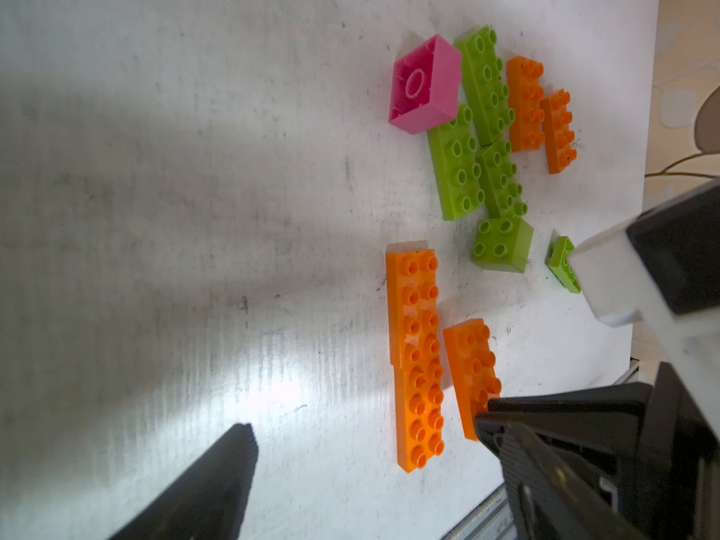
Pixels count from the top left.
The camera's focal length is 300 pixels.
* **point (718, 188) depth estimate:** 0.08 m
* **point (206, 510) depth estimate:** 0.07 m
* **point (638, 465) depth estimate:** 0.11 m
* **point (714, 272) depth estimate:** 0.08 m
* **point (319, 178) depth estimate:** 0.14 m
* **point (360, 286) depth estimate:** 0.16 m
